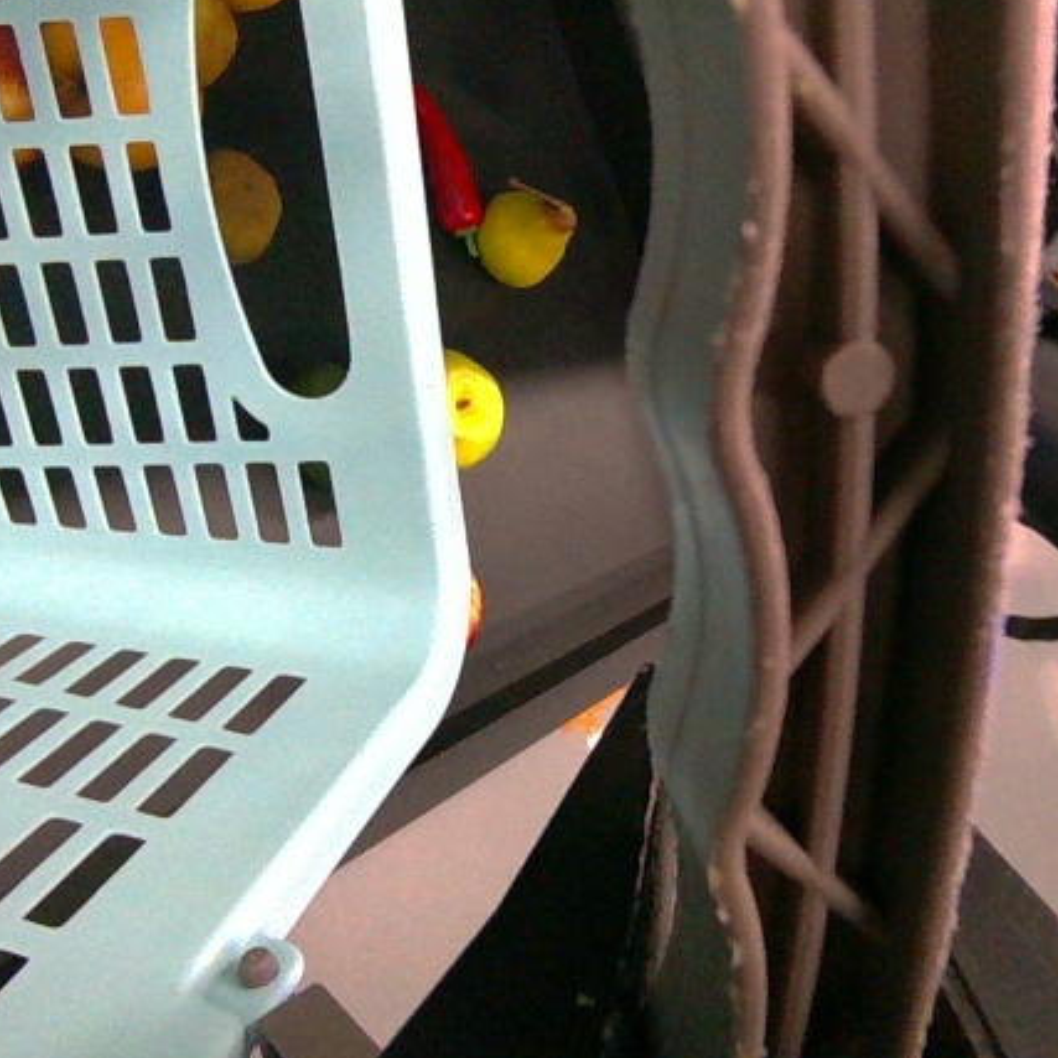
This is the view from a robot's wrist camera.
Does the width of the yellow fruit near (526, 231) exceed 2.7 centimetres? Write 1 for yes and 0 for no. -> 1
